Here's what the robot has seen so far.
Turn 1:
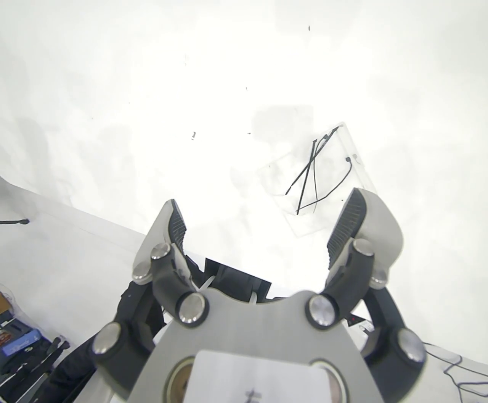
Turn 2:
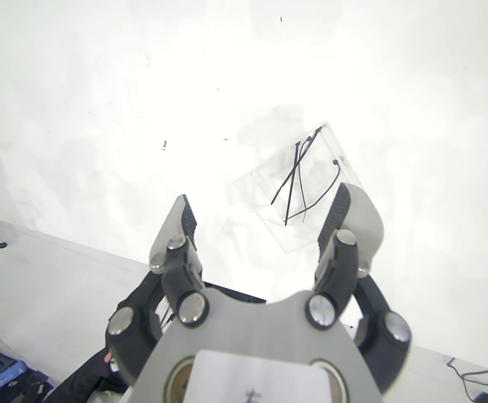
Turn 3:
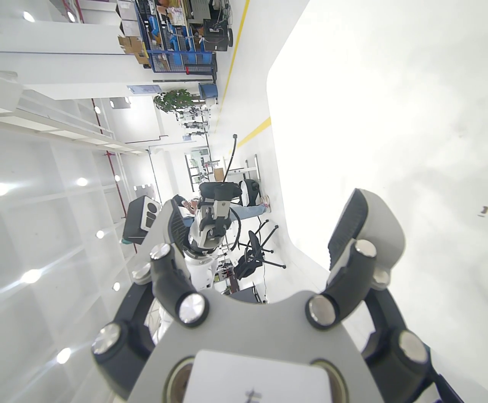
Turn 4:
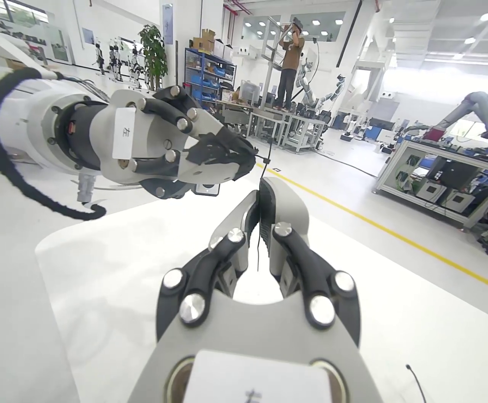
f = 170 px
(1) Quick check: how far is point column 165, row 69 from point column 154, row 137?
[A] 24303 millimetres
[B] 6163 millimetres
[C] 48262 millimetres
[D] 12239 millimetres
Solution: [B] 6163 millimetres
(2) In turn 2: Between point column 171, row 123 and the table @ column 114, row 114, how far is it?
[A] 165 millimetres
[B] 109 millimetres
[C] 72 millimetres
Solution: [C] 72 millimetres
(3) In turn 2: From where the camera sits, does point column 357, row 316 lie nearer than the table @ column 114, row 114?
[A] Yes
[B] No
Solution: [B] No
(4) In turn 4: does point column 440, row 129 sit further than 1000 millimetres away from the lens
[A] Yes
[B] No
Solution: [A] Yes
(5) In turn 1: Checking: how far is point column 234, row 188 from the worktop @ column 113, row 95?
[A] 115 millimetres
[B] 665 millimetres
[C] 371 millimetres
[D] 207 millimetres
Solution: [D] 207 millimetres
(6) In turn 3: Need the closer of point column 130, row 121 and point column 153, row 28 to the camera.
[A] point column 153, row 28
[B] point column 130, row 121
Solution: [A] point column 153, row 28
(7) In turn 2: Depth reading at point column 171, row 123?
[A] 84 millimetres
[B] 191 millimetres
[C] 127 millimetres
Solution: [B] 191 millimetres
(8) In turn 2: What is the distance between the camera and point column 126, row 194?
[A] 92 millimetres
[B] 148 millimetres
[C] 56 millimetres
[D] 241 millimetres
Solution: [D] 241 millimetres
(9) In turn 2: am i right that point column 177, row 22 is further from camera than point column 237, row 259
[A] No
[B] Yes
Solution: [A] No
